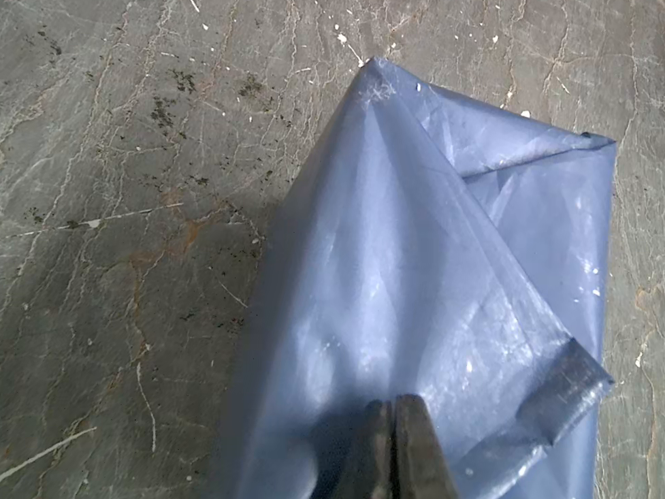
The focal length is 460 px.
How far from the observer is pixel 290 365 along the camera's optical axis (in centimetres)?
9.1

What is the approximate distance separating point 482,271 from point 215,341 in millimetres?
149

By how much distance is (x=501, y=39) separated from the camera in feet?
0.939

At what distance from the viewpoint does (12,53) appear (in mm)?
216

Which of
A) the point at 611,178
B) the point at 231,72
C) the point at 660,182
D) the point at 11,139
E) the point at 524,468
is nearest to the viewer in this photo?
the point at 524,468

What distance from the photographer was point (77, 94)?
0.720 ft

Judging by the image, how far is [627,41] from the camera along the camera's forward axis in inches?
12.58

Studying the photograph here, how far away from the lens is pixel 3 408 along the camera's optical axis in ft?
0.649

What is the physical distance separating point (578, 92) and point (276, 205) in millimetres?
228

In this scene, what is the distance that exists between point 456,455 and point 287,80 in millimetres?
202

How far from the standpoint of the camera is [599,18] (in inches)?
12.49

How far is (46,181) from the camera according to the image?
0.694ft

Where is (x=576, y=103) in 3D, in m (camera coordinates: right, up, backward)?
(0.172, 0.096, -0.292)

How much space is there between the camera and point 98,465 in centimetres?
20.2

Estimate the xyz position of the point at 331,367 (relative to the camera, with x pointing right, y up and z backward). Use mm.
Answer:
(1, -20, -91)

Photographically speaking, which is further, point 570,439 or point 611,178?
point 611,178

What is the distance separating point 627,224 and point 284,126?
0.233m

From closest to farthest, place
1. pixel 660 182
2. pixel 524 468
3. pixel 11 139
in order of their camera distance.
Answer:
pixel 524 468 → pixel 11 139 → pixel 660 182

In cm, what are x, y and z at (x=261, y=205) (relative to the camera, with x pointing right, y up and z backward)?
(-3.3, 2.2, -23.0)

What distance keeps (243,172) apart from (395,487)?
7.05 inches

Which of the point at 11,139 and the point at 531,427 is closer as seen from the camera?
the point at 531,427

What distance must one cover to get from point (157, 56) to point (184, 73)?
1.4 centimetres

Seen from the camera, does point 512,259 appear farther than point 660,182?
No
